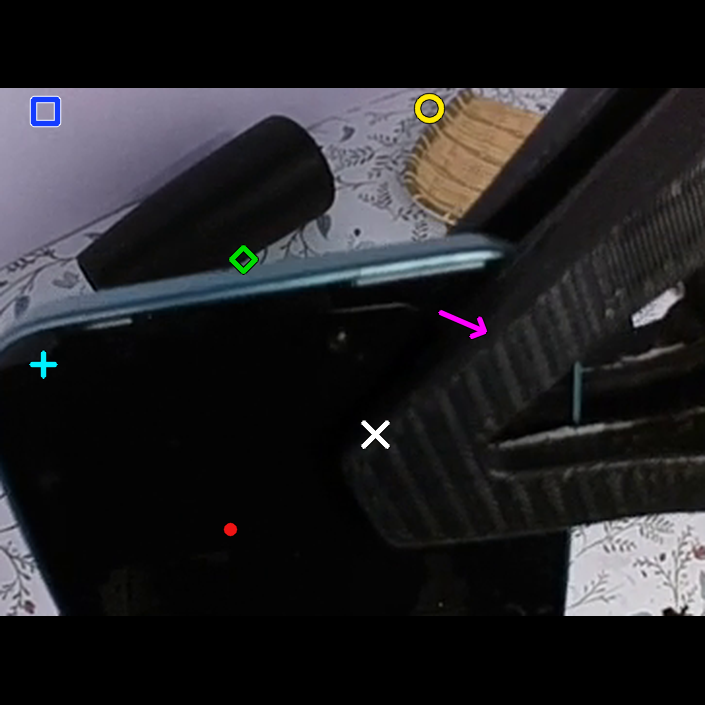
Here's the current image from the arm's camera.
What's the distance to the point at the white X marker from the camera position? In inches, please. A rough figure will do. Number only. 3
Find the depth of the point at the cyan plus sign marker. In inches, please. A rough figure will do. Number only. 3
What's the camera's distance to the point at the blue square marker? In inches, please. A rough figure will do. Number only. 19
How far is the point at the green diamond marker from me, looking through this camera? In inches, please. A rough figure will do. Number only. 21
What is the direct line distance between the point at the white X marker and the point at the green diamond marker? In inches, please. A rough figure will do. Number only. 19
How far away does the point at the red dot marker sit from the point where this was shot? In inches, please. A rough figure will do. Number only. 3
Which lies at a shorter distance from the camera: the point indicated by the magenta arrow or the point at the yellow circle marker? point indicated by the magenta arrow
